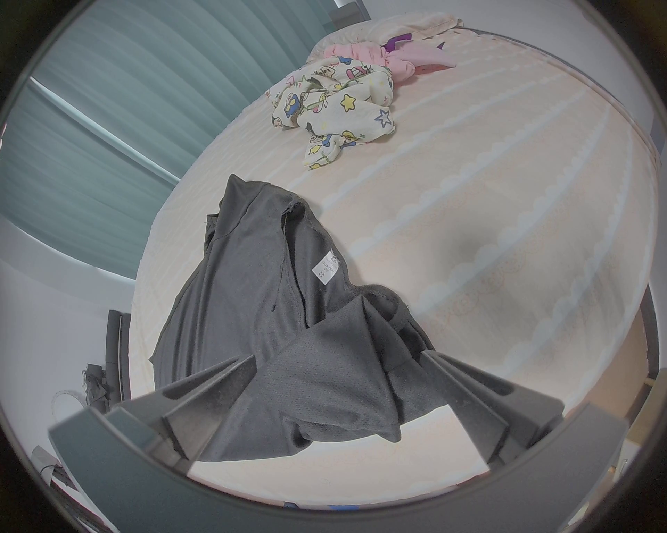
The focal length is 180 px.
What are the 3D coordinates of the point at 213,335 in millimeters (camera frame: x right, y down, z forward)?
(-181, 104, 233)

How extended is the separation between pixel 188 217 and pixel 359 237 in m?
0.591

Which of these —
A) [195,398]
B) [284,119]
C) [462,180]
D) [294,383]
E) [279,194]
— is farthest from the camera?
[284,119]

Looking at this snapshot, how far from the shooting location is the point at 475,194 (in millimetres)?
138

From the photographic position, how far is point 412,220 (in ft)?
0.527

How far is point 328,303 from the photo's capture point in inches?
6.62

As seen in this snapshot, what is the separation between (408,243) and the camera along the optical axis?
0.156 metres

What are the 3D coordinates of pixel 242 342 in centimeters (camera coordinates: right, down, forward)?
(-11.4, 9.5, 20.2)

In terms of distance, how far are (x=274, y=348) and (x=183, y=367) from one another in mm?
246

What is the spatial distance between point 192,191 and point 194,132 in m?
0.896

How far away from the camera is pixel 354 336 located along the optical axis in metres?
0.120

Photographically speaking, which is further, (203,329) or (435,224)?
(203,329)

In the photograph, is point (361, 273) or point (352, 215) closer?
point (361, 273)

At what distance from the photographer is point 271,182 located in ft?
0.949

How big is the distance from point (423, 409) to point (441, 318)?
0.069 meters

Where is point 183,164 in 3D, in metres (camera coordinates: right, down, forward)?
(-1.194, -0.820, 1.054)

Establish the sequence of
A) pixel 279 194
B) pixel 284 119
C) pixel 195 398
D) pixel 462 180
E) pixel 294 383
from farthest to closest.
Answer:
pixel 284 119
pixel 279 194
pixel 462 180
pixel 294 383
pixel 195 398

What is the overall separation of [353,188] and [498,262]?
16.7cm

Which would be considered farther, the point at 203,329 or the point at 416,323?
the point at 203,329

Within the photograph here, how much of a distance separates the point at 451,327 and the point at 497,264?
0.064 m

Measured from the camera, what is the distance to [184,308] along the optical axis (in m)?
0.292

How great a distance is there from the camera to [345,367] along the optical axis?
113mm

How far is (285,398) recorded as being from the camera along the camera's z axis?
116 millimetres
